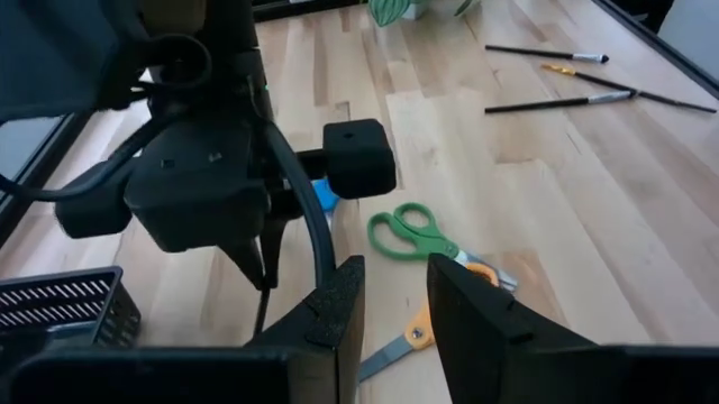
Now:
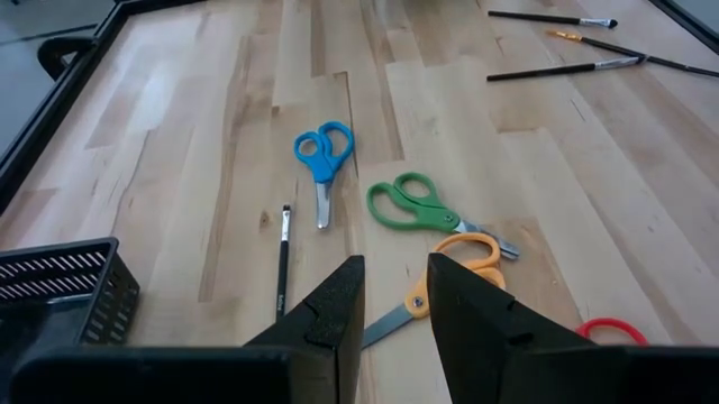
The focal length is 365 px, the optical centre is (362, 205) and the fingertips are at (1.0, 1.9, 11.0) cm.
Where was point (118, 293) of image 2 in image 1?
[119, 321]
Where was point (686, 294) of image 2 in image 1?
[685, 327]
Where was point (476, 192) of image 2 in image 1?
[475, 223]
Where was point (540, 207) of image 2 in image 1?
[538, 237]
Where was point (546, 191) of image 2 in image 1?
[543, 222]
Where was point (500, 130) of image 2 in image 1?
[497, 162]
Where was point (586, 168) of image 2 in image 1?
[583, 200]
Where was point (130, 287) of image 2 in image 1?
[132, 315]
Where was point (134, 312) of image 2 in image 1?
[135, 340]
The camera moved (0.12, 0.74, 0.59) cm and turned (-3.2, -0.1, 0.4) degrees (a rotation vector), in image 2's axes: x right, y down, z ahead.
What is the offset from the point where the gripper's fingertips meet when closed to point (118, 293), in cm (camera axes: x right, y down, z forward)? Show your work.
Same point in image 1: (119, 321)
Lens distortion: small
Corrected for the turn = (119, 321) rotated by (3.2, 0.1, -0.4) degrees = (125, 300)
Disparity in x = 125 - 118 = 7 px, too small to triangulate
Depth by eye ≈ 25.2 cm
Right of the camera ≈ -17.1 cm
Down from the camera ≈ 6.2 cm
Offset = (right, down, depth) - fingertips = (-17.1, 6.2, 25.2) - (1.0, 1.9, 11.0) = (-18.1, 4.3, 14.2) cm
Would closing now pinch that exact spot? no
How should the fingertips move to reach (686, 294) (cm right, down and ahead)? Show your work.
Same point in image 1: (685, 327)
Lens distortion: small
Corrected for the turn = (685, 327) rotated by (3.2, 0.1, -0.4) degrees = (682, 303)
Disparity in y = 303 - 294 = 9 px, too small to triangulate
Depth by eye ≈ 22.6 cm
Right of the camera ≈ 20.4 cm
Down from the camera ≈ 5.6 cm
Offset = (right, down, depth) - fingertips = (20.4, 5.6, 22.6) - (1.0, 1.9, 11.0) = (19.4, 3.7, 11.6) cm
Would closing now pinch that exact spot? no
